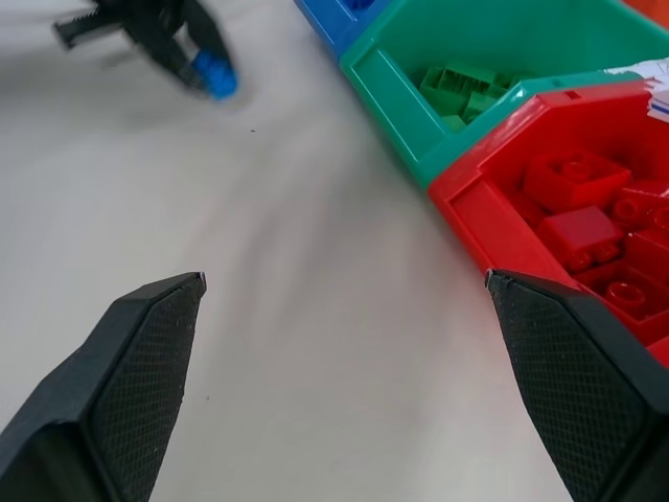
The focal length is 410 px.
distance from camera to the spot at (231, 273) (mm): 204
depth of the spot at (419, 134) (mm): 219
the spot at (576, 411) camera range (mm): 68
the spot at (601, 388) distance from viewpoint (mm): 63
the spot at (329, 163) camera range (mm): 259
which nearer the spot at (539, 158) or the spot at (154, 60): spot at (539, 158)
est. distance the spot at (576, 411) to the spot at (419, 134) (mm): 176
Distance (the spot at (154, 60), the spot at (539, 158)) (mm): 224
